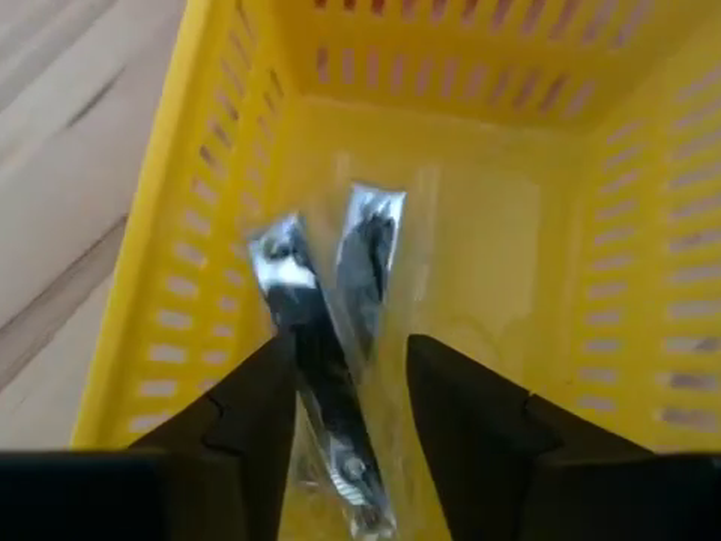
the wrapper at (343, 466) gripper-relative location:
left 0 cm / down 3 cm / back 0 cm
